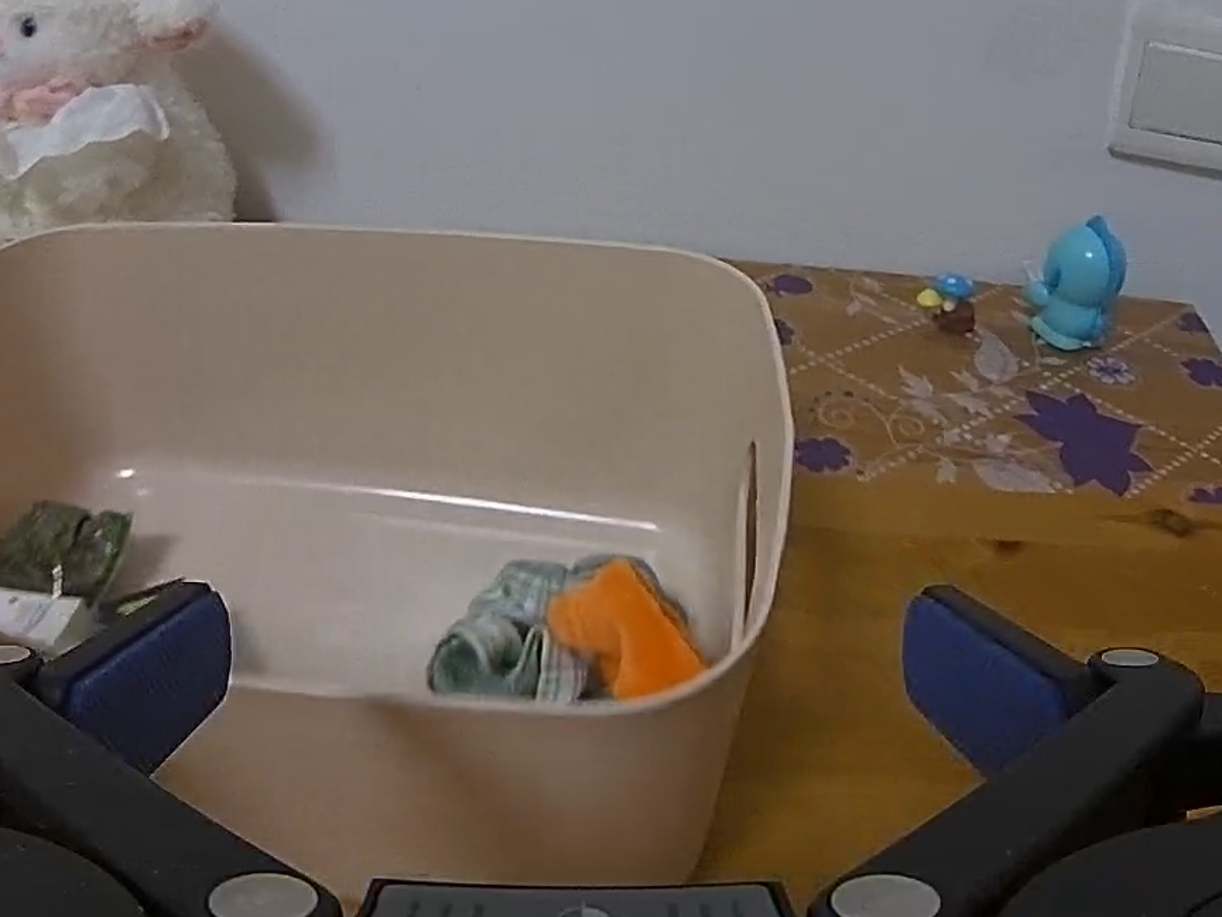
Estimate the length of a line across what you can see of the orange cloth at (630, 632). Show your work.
Real size ≈ 2.7 cm
Edge pixels: (595, 662), (667, 602)
Size in pixels = √((667 − 595)² + (662 − 602)²) = 94 px
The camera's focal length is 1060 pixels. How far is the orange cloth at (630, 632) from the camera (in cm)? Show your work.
Depth = focal length × real size / size in pixels = 1060 × 2.7 / 94 = 30.4 cm
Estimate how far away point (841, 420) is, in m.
0.479
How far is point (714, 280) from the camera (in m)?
0.349
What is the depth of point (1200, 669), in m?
0.339
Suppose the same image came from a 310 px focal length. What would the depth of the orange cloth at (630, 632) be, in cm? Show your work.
Depth = focal length × real size / size in pixels = 310 × 2.7 / 94 = 8.9 cm
